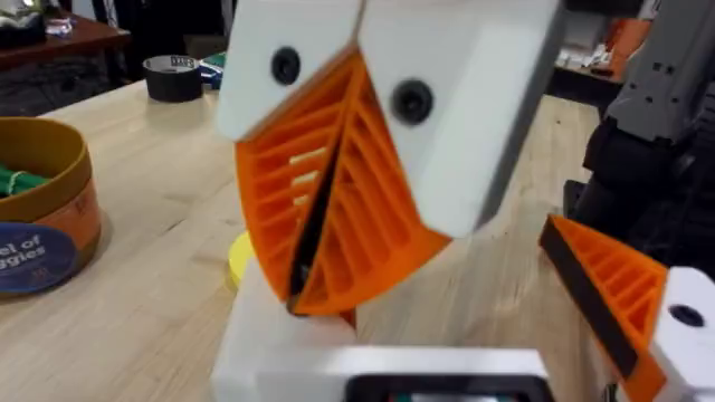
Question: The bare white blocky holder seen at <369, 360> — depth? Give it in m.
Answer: About 0.097 m.

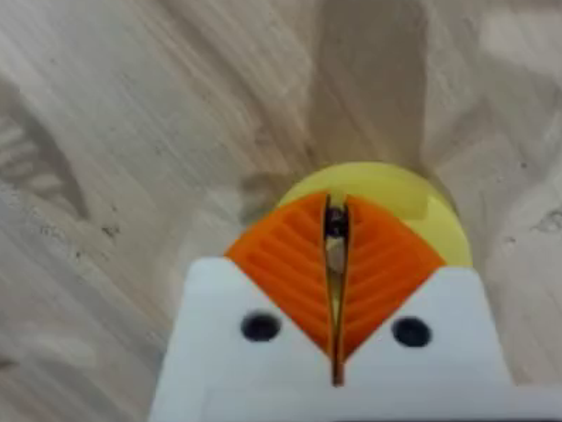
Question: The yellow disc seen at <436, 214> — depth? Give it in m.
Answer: About 0.196 m.

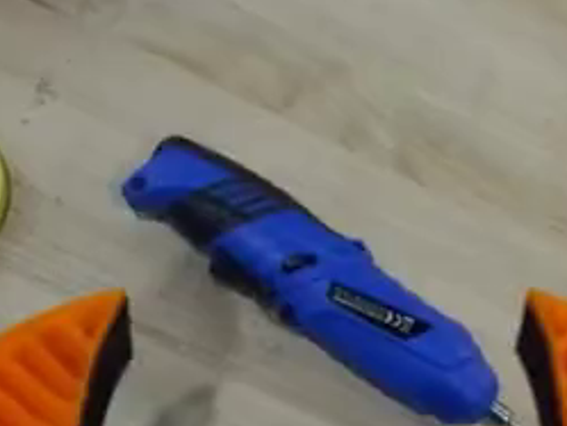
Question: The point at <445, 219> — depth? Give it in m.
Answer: About 0.450 m.

